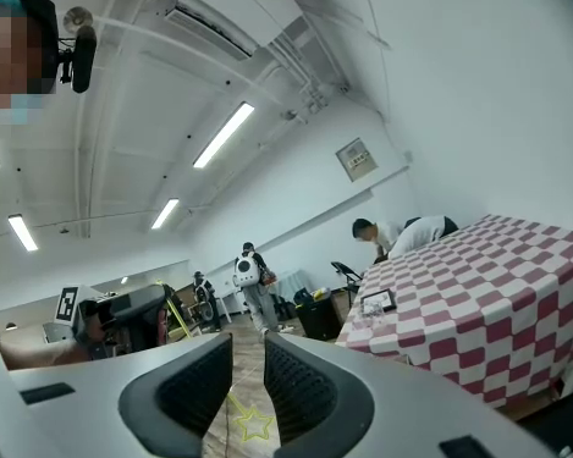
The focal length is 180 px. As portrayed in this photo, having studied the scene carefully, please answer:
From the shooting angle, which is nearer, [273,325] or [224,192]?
[273,325]

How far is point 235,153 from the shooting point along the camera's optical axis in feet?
11.22

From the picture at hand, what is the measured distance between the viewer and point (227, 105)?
236.6 centimetres

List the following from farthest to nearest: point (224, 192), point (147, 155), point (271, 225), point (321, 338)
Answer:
point (224, 192) → point (271, 225) → point (147, 155) → point (321, 338)

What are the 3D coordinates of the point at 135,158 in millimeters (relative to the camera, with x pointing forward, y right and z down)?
(2271, -2370, -1217)

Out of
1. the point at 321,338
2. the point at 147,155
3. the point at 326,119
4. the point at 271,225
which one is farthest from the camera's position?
the point at 271,225

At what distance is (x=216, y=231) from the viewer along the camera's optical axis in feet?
15.14

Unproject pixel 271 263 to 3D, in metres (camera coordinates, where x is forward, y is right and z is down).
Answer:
(4.017, -0.310, 0.752)

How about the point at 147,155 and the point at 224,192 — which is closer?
the point at 147,155

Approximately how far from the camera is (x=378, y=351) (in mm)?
512

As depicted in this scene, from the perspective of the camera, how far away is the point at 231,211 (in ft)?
13.91

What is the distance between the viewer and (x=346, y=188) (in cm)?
302.1

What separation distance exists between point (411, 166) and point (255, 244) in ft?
10.51

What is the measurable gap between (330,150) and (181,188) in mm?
3076

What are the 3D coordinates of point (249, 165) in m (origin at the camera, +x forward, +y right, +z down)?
(3.781, -0.741, -1.360)

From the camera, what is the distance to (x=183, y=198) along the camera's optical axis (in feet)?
13.00

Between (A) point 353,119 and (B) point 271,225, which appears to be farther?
(B) point 271,225

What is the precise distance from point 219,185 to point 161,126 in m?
1.88

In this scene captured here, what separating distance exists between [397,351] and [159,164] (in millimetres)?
3737

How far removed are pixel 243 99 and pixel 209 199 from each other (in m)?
2.56

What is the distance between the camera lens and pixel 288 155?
3380 millimetres

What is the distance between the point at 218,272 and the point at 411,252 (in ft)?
15.16

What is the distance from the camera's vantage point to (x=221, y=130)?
2.08 m
